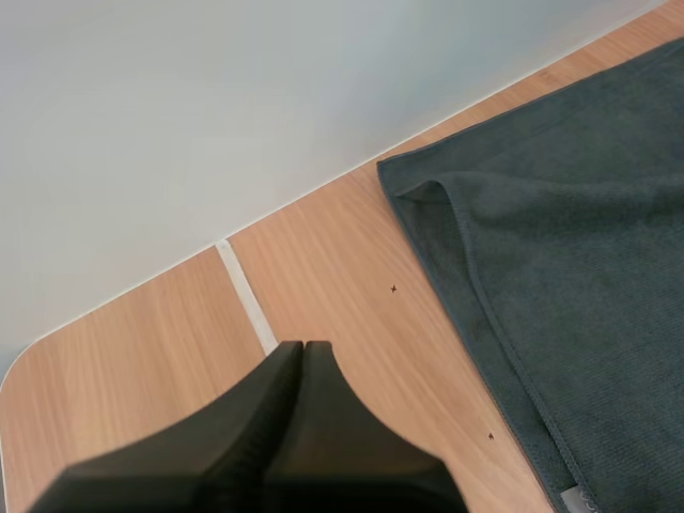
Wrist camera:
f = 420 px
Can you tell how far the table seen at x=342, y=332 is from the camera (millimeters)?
311
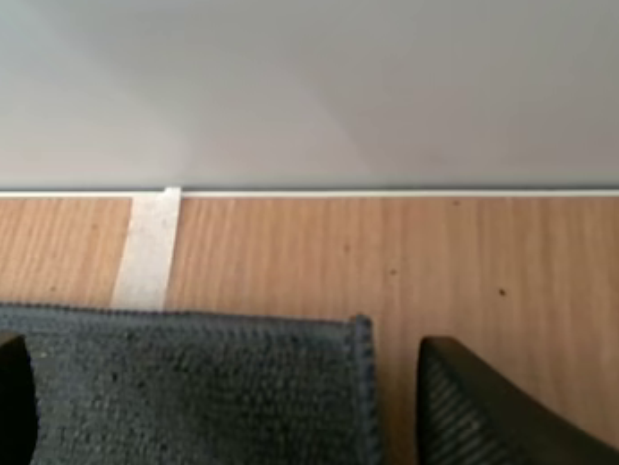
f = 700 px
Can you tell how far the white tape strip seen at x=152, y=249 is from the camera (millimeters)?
144
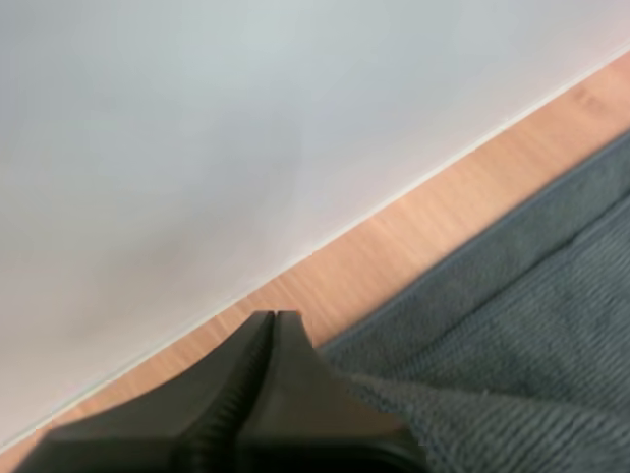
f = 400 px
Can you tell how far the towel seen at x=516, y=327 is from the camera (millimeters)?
142
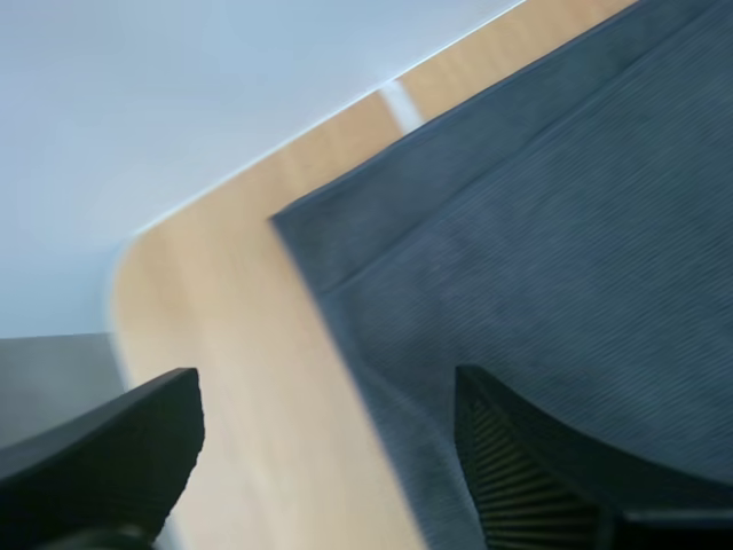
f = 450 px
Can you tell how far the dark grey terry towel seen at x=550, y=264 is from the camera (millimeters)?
207
